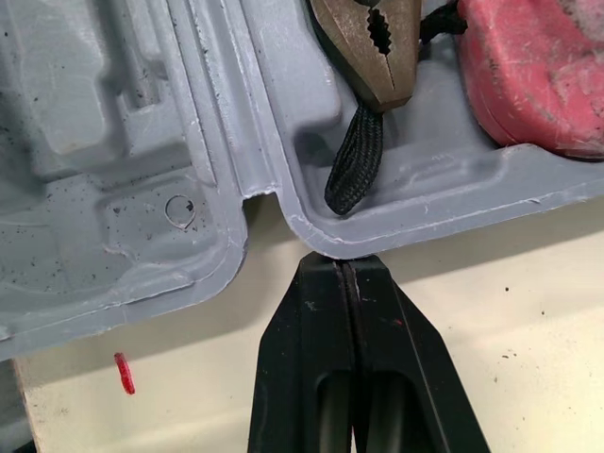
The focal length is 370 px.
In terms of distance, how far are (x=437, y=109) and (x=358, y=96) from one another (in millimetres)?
22

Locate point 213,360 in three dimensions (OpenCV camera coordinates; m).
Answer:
(-0.026, 0.038, 0.105)

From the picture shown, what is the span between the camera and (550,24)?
0.082 m

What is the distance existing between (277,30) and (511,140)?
0.212 ft

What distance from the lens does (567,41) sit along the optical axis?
0.268 feet

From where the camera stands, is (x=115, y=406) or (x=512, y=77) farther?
(x=115, y=406)

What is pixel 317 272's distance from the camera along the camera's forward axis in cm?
8.2

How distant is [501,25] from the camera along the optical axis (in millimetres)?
82

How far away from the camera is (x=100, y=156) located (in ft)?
0.303

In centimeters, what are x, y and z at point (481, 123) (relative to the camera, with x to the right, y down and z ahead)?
(4.7, -2.7, 9.6)

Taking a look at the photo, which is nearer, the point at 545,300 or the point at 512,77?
the point at 512,77

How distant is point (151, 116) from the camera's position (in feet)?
0.298

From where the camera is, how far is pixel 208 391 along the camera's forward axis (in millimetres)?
106

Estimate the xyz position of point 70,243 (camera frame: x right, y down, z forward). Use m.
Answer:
(-0.063, 0.004, 0.098)

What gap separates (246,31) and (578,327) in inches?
4.84

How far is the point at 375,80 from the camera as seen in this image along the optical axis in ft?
0.295

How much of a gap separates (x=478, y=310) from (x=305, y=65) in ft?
0.272

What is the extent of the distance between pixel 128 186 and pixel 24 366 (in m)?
0.062

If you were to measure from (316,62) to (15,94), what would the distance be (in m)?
0.079

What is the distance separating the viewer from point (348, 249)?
8.4 cm
